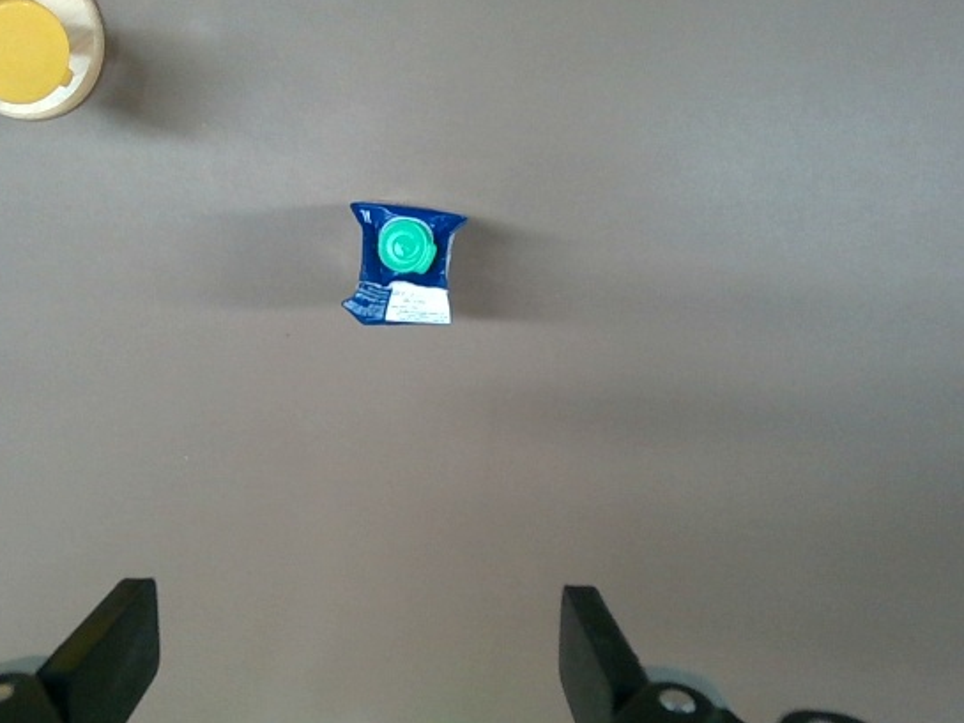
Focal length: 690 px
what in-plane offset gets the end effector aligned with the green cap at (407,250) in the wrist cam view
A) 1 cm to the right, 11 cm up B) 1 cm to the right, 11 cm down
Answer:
A
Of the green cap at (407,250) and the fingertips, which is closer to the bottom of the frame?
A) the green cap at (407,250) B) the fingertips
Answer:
B
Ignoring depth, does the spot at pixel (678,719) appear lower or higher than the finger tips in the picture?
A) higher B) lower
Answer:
B
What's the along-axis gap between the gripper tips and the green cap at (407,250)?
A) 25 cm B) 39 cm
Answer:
A
